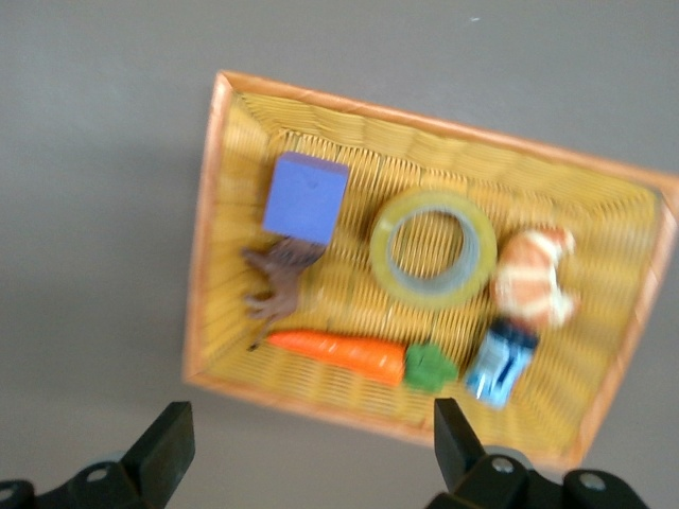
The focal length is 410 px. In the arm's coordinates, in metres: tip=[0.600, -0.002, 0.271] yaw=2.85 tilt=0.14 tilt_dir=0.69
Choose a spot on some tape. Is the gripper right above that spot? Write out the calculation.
Tape: pixel (463, 280)
Going straight down, the gripper lands at: (347, 257)
Offset right in the picture ≈ 0.108 m
Offset up in the picture ≈ -0.013 m
Picture right, in the arm's axes = (cos(yaw), sin(yaw)) = (cos(2.85), sin(2.85)) = (-0.958, 0.287)
Picture up, in the arm's axes = (-sin(yaw), cos(yaw)) = (-0.287, -0.958)
Move = offset right * picture right + offset up * picture up = 0.108 * (-0.958, 0.287) + (-0.013) * (-0.287, -0.958) = (-0.100, 0.043) m
Target = tip + move = (0.600, -0.002) + (-0.100, 0.043) = (0.500, 0.041) m
Distance to move = sqrt((-0.100)^2 + 0.043^2) = 0.109 m
Lined up (within 0.02 m)? 0.109 >= 0.02, so no
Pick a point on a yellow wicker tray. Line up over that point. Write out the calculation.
Yellow wicker tray: pixel (619, 209)
Going straight down, the gripper lands at: (347, 257)
Offset right in the picture ≈ 0.244 m
Offset up in the picture ≈ 0.050 m
Picture right, in the arm's axes = (cos(yaw), sin(yaw)) = (cos(2.85), sin(2.85)) = (-0.958, 0.287)
Picture up, in the arm's axes = (-sin(yaw), cos(yaw)) = (-0.287, -0.958)
Move = offset right * picture right + offset up * picture up = 0.244 * (-0.958, 0.287) + 0.050 * (-0.287, -0.958) = (-0.248, 0.022) m
Target = tip + move = (0.600, -0.002) + (-0.248, 0.022) = (0.352, 0.020) m
Distance to move = sqrt((-0.248)^2 + 0.022^2) = 0.249 m
Lined up before the move (within 0.02 m)? 0.249 >= 0.02, so no
